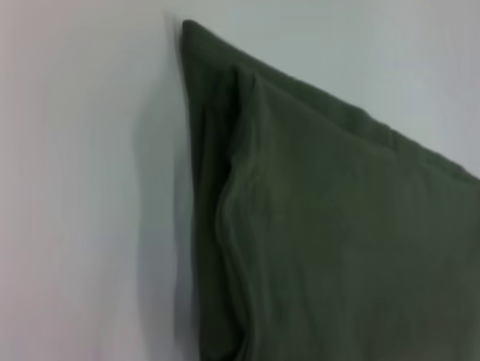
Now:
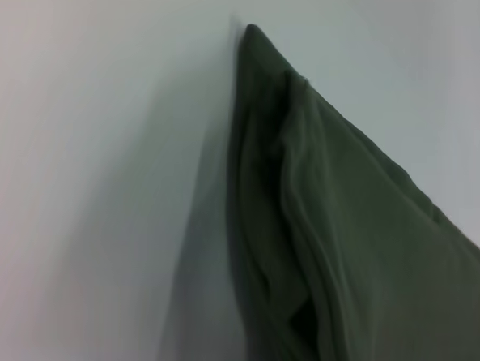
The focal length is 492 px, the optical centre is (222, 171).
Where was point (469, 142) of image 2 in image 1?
[401, 45]
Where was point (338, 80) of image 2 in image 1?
[226, 8]
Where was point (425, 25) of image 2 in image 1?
out of view
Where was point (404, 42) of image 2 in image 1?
out of view
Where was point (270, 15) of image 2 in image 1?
out of view
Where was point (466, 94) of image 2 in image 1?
out of view
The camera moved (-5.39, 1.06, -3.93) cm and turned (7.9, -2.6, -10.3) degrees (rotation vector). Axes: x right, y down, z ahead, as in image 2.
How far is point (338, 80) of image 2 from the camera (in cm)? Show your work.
Same point in image 1: (226, 8)
Lens distortion: small
Without the rotation = (226, 8) rotated by (-7.9, 2.6, 10.3) degrees = (270, 85)
Parallax in x = 270 - 338 = -68 px
Pixels from centre = 270 - 222 = 48 px
Depth = (focal length * move right - pixels from centre * move ahead) / parallax = (492 * (-5.39) - 48 * (-3.93)) / (-68) = (-2651.88 - (-188.64)) / (-68) = -2463.24 / (-68) = 36.2 cm
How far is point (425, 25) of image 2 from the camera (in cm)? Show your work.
Same point in image 1: out of view, so can't triangulate
Depth by eye ≈ 55.7 cm
